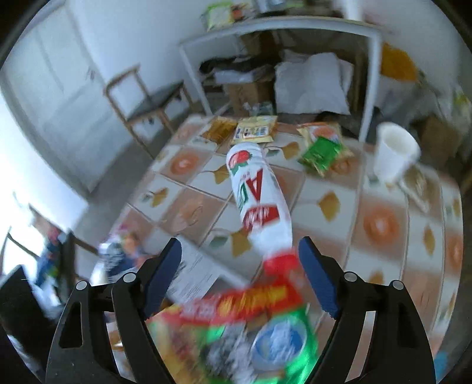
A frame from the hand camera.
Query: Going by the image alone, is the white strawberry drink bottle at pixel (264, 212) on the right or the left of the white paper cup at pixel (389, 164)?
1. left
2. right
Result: 1. left
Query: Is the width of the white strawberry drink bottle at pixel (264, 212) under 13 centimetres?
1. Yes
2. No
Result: 1. Yes
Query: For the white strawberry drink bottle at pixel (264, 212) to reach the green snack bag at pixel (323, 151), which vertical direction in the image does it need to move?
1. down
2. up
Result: 2. up
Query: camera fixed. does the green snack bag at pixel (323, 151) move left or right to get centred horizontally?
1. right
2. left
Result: 2. left
